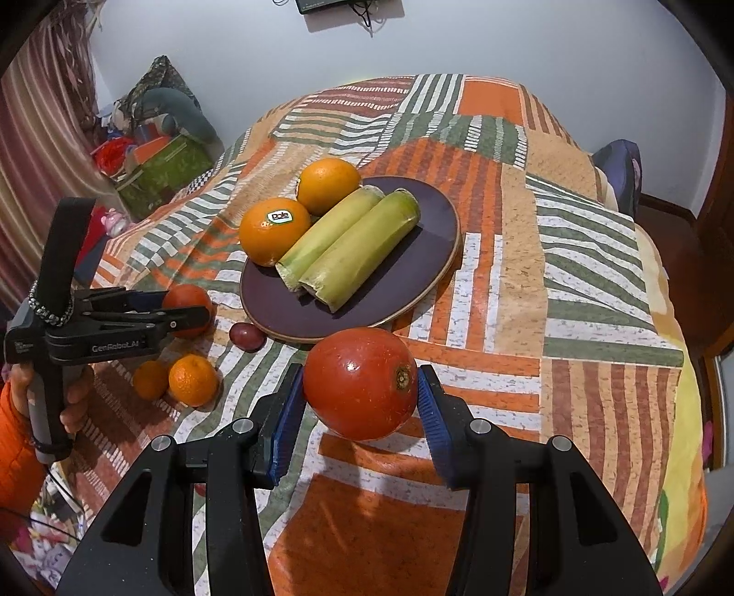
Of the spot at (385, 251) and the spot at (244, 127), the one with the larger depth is the spot at (244, 127).
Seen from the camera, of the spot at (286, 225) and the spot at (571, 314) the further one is the spot at (286, 225).
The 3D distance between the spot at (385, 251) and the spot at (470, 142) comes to 0.246 m.
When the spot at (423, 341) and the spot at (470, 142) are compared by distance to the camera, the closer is the spot at (423, 341).
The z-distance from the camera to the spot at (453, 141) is 0.313 m.
